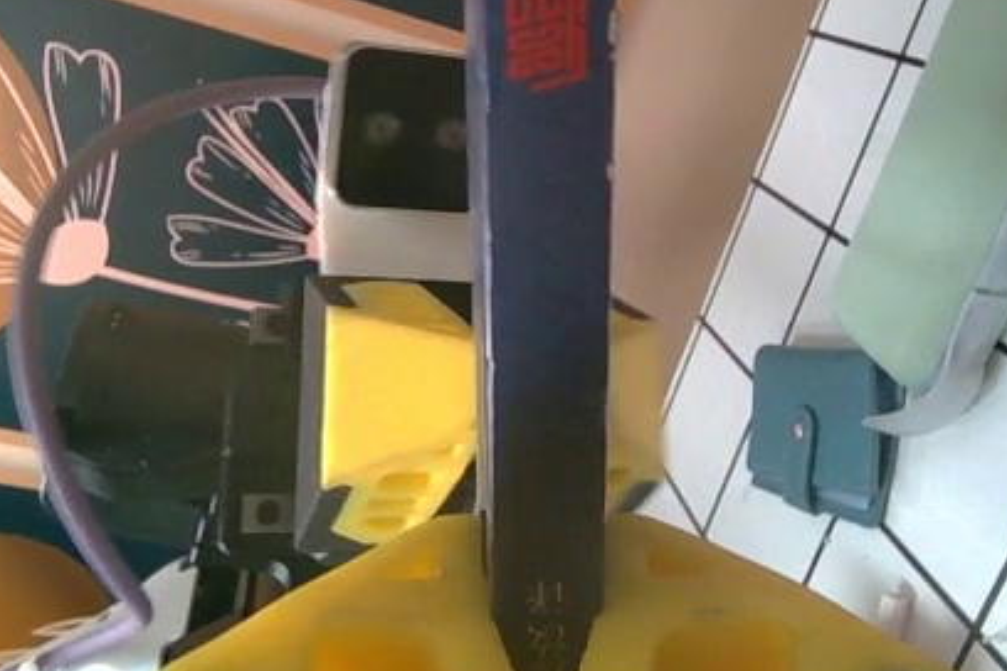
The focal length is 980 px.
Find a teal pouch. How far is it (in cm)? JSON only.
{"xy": [823, 432], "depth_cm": 47.1}
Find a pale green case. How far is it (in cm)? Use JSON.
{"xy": [983, 144], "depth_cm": 37.7}
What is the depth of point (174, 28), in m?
0.603
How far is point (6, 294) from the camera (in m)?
0.637
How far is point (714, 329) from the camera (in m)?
0.637
